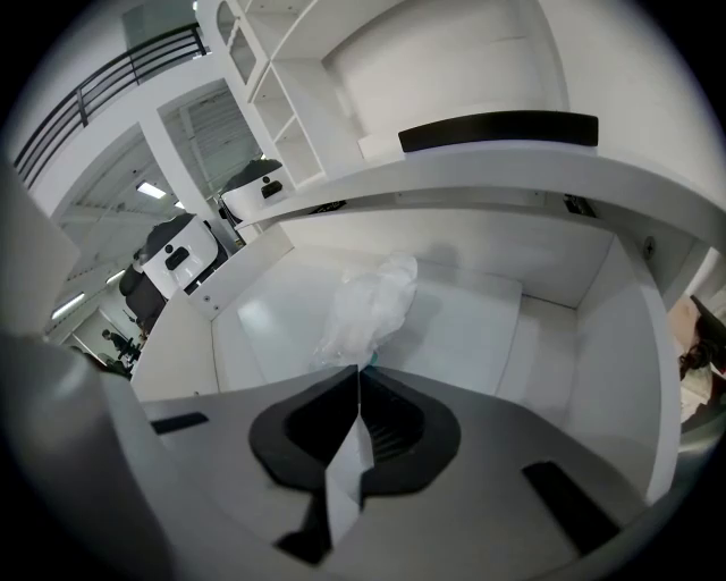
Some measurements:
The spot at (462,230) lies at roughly 0.132 m from the camera.
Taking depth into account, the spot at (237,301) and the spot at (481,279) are 0.446 m apart.
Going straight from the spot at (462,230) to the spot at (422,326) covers 0.089 m.
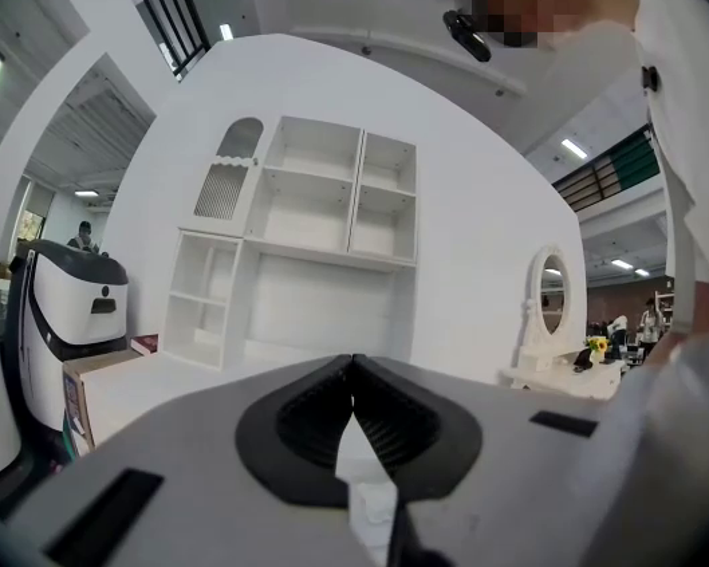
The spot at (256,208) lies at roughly 0.753 m from the camera.
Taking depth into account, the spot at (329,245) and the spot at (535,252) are 1.474 m apart.
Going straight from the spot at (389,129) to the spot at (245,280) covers 1.247 m.
